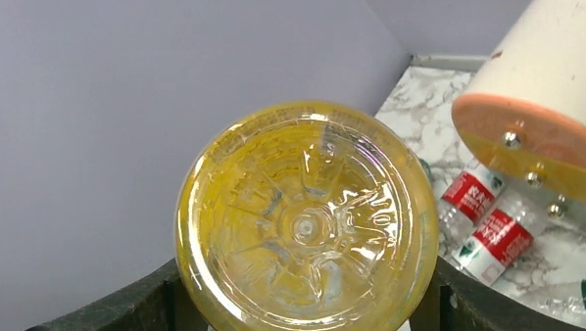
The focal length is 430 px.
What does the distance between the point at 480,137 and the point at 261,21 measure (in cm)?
51.1

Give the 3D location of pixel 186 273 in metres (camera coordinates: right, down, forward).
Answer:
(-0.026, 0.026, 0.104)

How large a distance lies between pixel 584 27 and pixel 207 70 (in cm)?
61.2

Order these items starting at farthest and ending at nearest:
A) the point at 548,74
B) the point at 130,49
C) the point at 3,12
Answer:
the point at 130,49 > the point at 3,12 > the point at 548,74

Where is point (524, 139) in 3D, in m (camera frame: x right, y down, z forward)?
(0.232, -0.026, 0.409)

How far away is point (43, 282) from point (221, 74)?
488mm

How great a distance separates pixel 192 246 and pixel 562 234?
0.569 metres

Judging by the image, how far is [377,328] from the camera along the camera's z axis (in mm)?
96

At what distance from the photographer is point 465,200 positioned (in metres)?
0.593

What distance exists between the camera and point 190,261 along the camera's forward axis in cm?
10.3

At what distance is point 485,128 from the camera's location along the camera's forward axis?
0.454 metres

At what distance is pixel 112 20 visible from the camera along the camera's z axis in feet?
2.387

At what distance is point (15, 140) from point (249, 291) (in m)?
0.739

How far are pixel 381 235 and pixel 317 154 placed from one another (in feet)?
0.086

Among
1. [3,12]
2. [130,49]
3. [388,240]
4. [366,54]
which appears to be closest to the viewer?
[388,240]

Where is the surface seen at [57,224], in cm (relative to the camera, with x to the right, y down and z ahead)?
(-40.3, 10.3, 75.6)

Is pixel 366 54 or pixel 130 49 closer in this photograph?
pixel 130 49

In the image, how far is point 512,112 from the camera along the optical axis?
38.6cm

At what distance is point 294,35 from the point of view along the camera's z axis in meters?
0.875

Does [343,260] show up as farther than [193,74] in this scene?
No

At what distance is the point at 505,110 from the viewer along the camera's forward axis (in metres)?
0.392

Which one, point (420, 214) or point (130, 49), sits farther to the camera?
point (130, 49)

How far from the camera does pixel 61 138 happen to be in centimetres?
73.1
